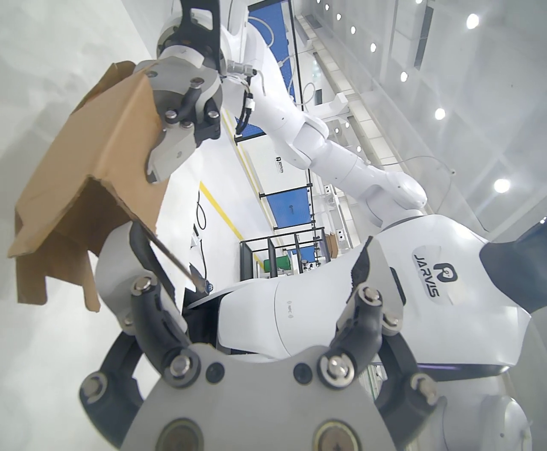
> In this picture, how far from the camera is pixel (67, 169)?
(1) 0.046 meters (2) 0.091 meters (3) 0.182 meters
2
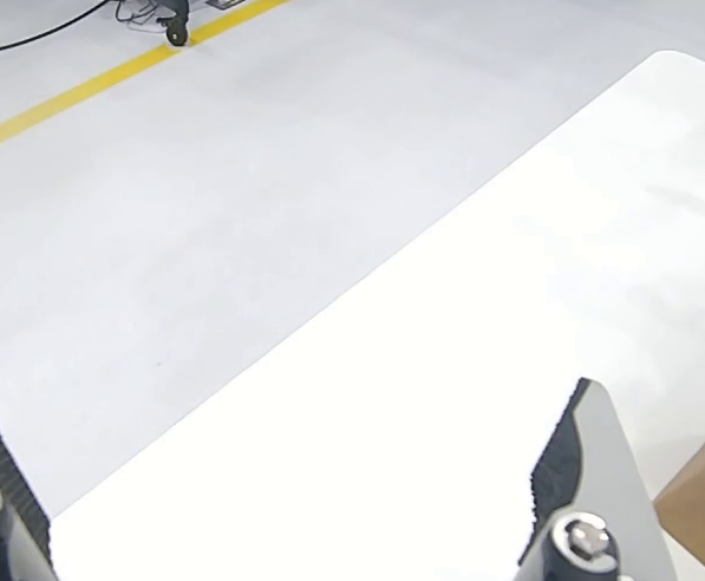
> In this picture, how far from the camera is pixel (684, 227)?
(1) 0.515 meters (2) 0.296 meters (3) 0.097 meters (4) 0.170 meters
1
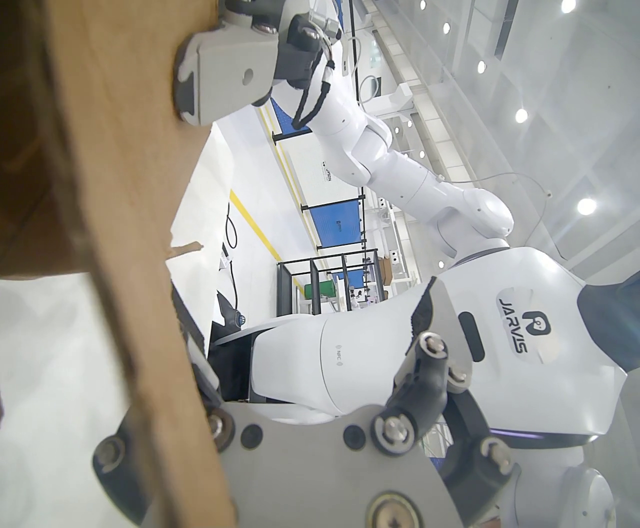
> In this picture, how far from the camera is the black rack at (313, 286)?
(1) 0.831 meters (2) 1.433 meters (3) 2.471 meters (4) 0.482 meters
3
